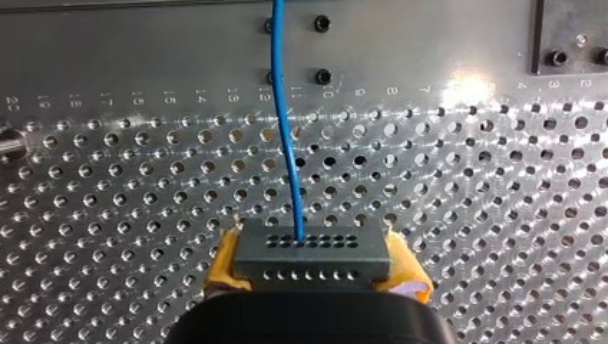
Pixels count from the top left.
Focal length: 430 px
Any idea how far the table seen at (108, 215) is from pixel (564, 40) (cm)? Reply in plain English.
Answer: distance from the table seen at (108, 215) to pixel (564, 40) is roughly 31.0 cm
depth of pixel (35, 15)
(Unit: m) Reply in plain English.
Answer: The z-distance from the camera to pixel (35, 15) is 0.262 m.
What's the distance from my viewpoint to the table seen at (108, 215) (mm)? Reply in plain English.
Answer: The z-distance from the camera to the table seen at (108, 215) is 294 mm.
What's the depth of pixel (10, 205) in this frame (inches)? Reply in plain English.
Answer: From the viewpoint of this photo, pixel (10, 205) is 11.5 in away.
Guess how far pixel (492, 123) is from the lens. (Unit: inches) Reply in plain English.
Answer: The range from the camera to pixel (492, 123) is 10.9 in.
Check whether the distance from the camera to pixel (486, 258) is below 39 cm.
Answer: yes
